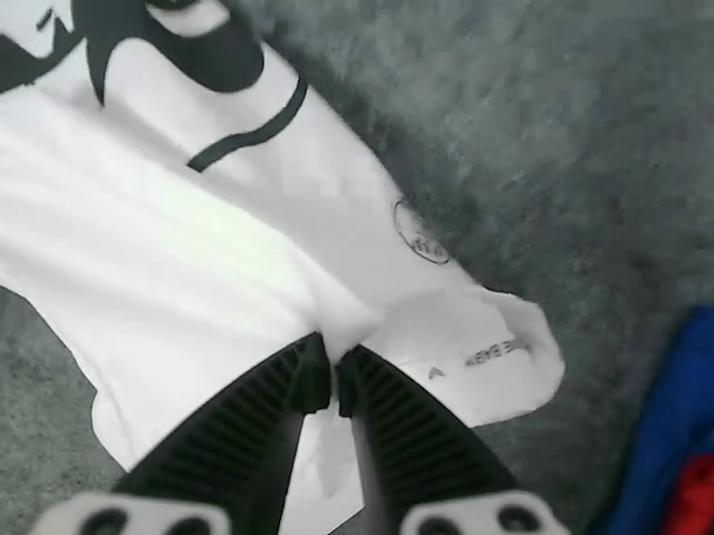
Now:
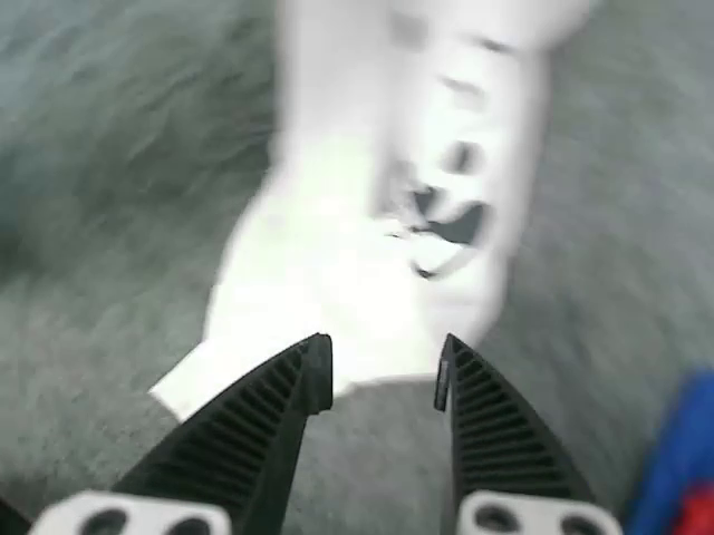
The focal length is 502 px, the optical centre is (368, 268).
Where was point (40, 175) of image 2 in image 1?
out of view
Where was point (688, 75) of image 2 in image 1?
out of view
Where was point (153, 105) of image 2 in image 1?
out of view
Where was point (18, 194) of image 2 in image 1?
out of view
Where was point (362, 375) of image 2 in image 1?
hidden
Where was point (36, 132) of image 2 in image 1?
out of view
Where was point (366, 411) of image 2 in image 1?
hidden
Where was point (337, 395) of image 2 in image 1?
hidden
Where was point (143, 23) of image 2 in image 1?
out of view
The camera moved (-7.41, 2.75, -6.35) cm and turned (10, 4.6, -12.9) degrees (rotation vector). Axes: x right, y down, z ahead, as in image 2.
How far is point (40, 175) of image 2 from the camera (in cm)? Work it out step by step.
Match in image 1: out of view, so can't triangulate
Depth ~ 22.4 cm
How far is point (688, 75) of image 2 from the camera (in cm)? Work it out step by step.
Match in image 1: out of view, so can't triangulate
Depth ~ 26.4 cm
